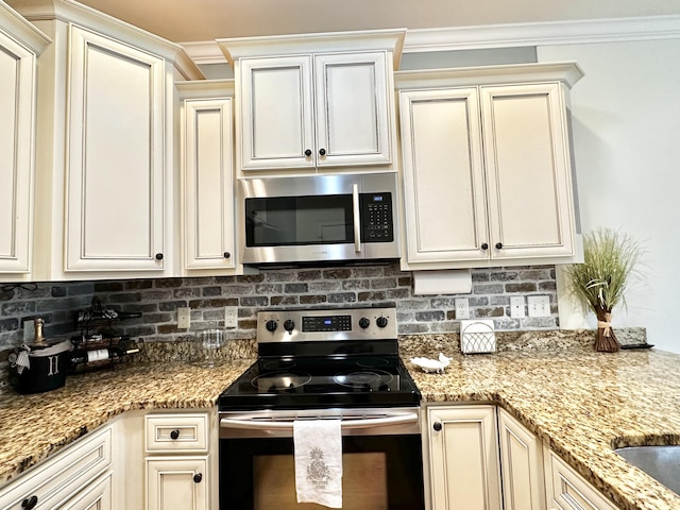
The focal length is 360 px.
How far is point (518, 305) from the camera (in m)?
2.027
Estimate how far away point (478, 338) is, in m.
1.950
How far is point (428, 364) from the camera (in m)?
1.656
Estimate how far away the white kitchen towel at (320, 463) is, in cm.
134.0
